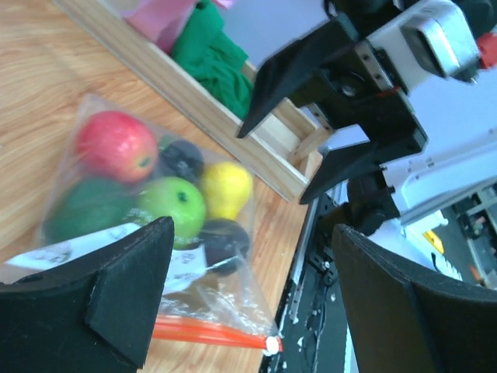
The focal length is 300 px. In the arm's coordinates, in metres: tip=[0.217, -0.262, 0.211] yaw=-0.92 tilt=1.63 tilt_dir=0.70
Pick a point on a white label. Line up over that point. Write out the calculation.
White label: pixel (189, 263)
Going straight down, the gripper lands at: (124, 338)
Gap right in the image ≈ 0.016 m
Gap up in the image ≈ 0.041 m
Image right, in the arm's axes = (cos(yaw), sin(yaw)) = (cos(-0.92), sin(-0.92)) = (0.606, -0.796)
Image up, in the arm's axes = (-sin(yaw), cos(yaw)) = (0.796, 0.606)
Move = gap right · image right + gap up · image up = 0.016 · (0.606, -0.796) + 0.041 · (0.796, 0.606) = (0.042, 0.012) m
Goal = tip + move = (0.217, -0.262) + (0.042, 0.012) = (0.259, -0.250) m
Length of the move = √(0.042² + 0.012²) = 0.044 m
Lined up before moving (within 0.02 m)? 0.044 ≥ 0.02, so no
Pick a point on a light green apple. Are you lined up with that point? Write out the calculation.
Light green apple: pixel (173, 197)
Going straight down, the gripper lands at: (124, 338)
Gap right in the image ≈ -0.009 m, after correcting for the viewing angle (in raw pixels, the point is right of the landing spot)
Gap up in the image ≈ 0.111 m
Image right, in the arm's axes = (cos(yaw), sin(yaw)) = (cos(-0.92), sin(-0.92)) = (0.606, -0.796)
Image up, in the arm's axes = (-sin(yaw), cos(yaw)) = (0.796, 0.606)
Move = gap right · image right + gap up · image up = -0.009 · (0.606, -0.796) + 0.111 · (0.796, 0.606) = (0.083, 0.074) m
Goal = tip + move = (0.217, -0.262) + (0.083, 0.074) = (0.300, -0.188) m
Length of the move = √(0.083² + 0.074²) = 0.111 m
Lined up (within 0.02 m)? 0.111 ≥ 0.02, so no
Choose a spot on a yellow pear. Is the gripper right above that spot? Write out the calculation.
Yellow pear: pixel (227, 183)
Going straight down, the gripper lands at: (124, 338)
Gap right in the image ≈ 0.051 m
Gap up in the image ≈ 0.175 m
Image right, in the arm's axes = (cos(yaw), sin(yaw)) = (cos(-0.92), sin(-0.92)) = (0.606, -0.796)
Image up, in the arm's axes = (-sin(yaw), cos(yaw)) = (0.796, 0.606)
Move = gap right · image right + gap up · image up = 0.051 · (0.606, -0.796) + 0.175 · (0.796, 0.606) = (0.170, 0.065) m
Goal = tip + move = (0.217, -0.262) + (0.170, 0.065) = (0.387, -0.197) m
Length of the move = √(0.170² + 0.065²) = 0.182 m
Lined up (within 0.02 m)? 0.182 ≥ 0.02, so no
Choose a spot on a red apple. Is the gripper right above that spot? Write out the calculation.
Red apple: pixel (116, 145)
Going straight down, the gripper lands at: (124, 338)
Gap right in the image ≈ -0.078 m
Gap up in the image ≈ 0.142 m
Image right, in the arm's axes = (cos(yaw), sin(yaw)) = (cos(-0.92), sin(-0.92)) = (0.606, -0.796)
Image up, in the arm's axes = (-sin(yaw), cos(yaw)) = (0.796, 0.606)
Move = gap right · image right + gap up · image up = -0.078 · (0.606, -0.796) + 0.142 · (0.796, 0.606) = (0.066, 0.148) m
Goal = tip + move = (0.217, -0.262) + (0.066, 0.148) = (0.283, -0.114) m
Length of the move = √(0.066² + 0.148²) = 0.162 m
Lined up (within 0.02 m)? 0.162 ≥ 0.02, so no
